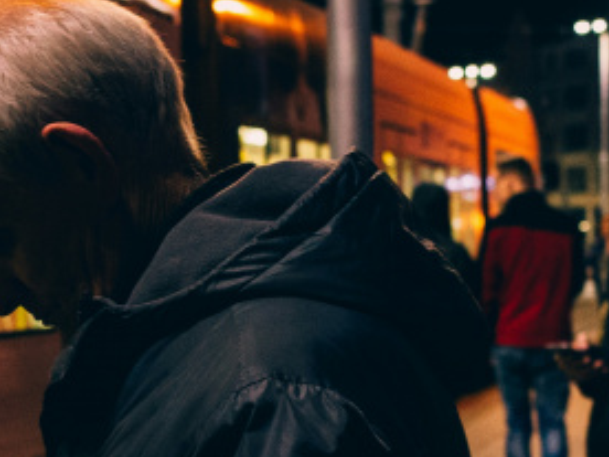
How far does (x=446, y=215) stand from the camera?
8.71 m

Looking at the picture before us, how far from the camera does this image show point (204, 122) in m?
7.73

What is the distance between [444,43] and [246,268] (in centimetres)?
4609

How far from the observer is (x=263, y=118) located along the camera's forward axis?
8574mm

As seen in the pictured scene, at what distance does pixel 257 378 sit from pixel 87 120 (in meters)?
0.39

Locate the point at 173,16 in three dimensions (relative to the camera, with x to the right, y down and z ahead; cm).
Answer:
(-72, -115, 764)

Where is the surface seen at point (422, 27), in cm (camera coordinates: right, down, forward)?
(179, -312, 2256)

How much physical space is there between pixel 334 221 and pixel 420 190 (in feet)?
22.6

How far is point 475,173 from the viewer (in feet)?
53.9

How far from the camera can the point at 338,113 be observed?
6572 millimetres

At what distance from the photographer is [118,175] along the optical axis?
1482 millimetres

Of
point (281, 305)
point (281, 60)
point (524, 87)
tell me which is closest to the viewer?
point (281, 305)

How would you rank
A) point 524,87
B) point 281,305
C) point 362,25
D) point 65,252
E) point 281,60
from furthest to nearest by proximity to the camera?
1. point 524,87
2. point 281,60
3. point 362,25
4. point 65,252
5. point 281,305

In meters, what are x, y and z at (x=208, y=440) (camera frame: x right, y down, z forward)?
(-0.08, 0.18, 1.18)

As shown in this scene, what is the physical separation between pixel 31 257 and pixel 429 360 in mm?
461

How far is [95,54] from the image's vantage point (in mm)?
1424

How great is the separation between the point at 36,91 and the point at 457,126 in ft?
46.9

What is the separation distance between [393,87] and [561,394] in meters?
4.99

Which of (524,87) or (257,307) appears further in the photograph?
(524,87)

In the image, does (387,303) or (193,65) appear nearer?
(387,303)

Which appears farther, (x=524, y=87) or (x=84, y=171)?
(x=524, y=87)

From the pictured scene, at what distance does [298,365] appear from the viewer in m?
1.22

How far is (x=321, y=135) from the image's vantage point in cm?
966
